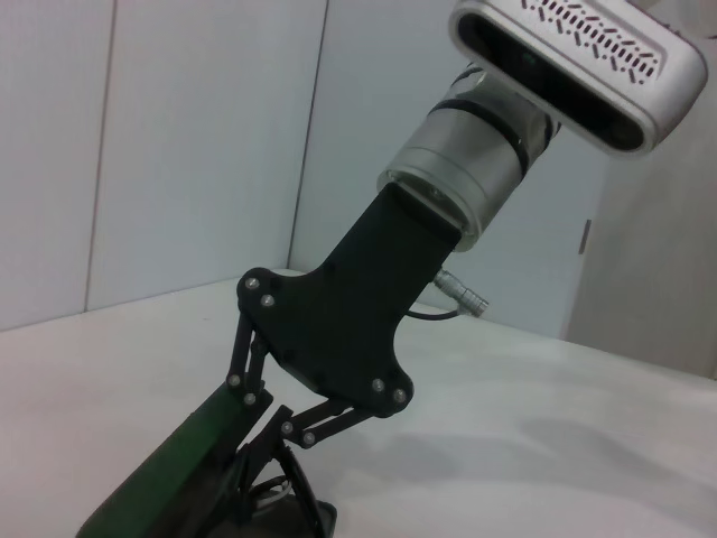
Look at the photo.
Query: Estimate depth: the spot at pixel column 452, row 61. Answer in a sentence.
Result: The range from the camera to the spot at pixel column 452, row 61 is 0.857 meters.
Query: Estimate depth: the spot at pixel column 415, row 489. Answer in a sentence.
Result: The range from the camera to the spot at pixel column 415, row 489 is 0.425 meters.
Query: Estimate depth: the spot at pixel column 205, row 219. Answer in a sentence.
Result: The range from the camera to the spot at pixel column 205, row 219 is 0.760 meters.
Query: Estimate depth: the spot at pixel column 110, row 92. Answer in a sentence.
Result: The range from the camera to the spot at pixel column 110, row 92 is 0.584 meters.
Query: Estimate depth: the spot at pixel column 325, row 83. Answer in a sentence.
Result: The range from the camera to the spot at pixel column 325, row 83 is 0.919 meters.
